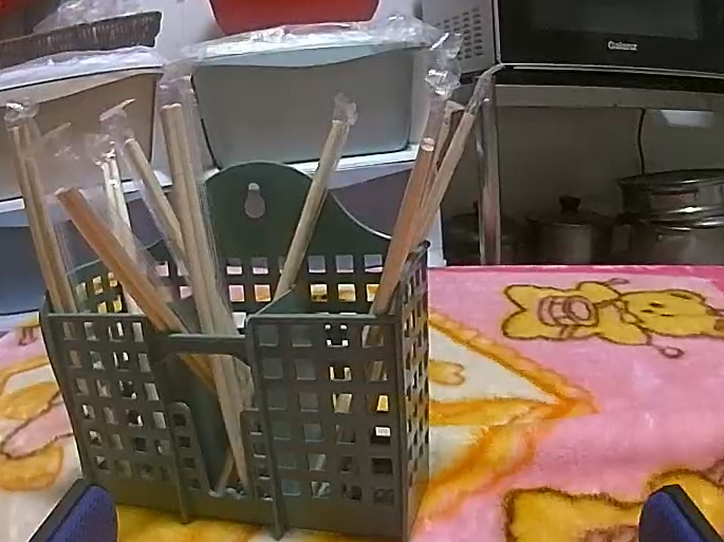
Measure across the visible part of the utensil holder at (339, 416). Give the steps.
Actual size ≈ 17.6 cm
Opposite edges: (218, 518), (267, 162)
Size in the image = √((267 - 218)² + (518 - 162)²) = 359 px
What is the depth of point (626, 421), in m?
0.333
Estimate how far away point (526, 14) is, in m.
0.827
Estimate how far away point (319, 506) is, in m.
0.280
